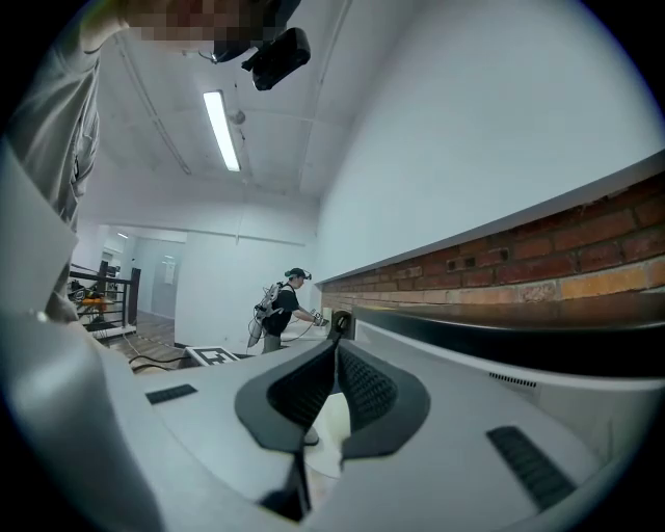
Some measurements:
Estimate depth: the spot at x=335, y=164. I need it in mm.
2047 millimetres.
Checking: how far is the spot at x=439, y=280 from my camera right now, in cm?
54.7 centimetres.
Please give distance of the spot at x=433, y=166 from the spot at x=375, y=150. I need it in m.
0.603 metres.
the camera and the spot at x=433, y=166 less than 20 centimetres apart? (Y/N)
N.
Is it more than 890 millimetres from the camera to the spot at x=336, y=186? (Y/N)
Y.
